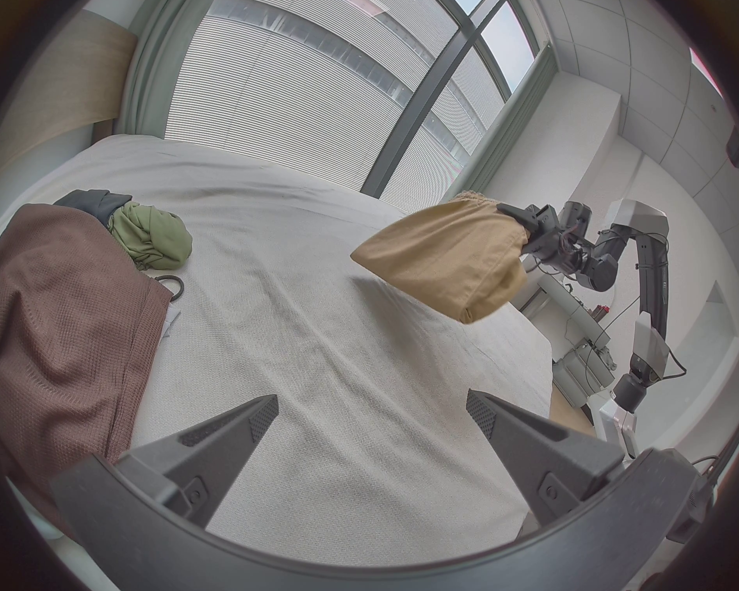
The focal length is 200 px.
Compute the depth of the spot at pixel column 346, row 207 in camera coordinates. Answer in metres. Digits only.
=> 0.752
What distance is the spot at pixel column 487, row 300 from the camera at (metres)? Digits only.
=> 0.202
What's the depth of the spot at pixel column 475, row 260 in this frame (metres)? Digits only.
=> 0.224
Estimate the distance from the camera to the spot at pixel column 369, row 133. Answer in metres. Digits only.
=> 1.151
